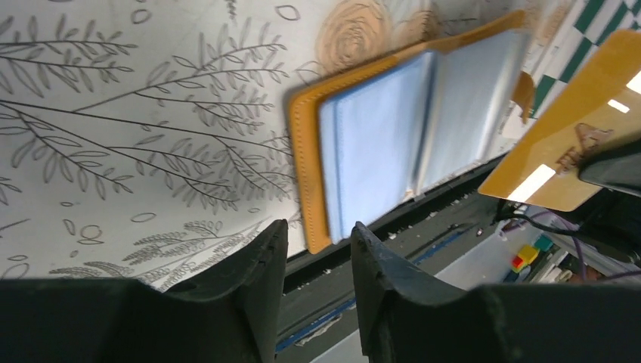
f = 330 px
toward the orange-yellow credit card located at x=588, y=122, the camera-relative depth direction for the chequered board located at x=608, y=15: closer
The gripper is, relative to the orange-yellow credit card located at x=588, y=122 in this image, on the left.
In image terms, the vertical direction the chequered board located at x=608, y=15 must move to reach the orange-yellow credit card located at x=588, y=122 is down.
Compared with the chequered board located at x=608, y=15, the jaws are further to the left in the image.
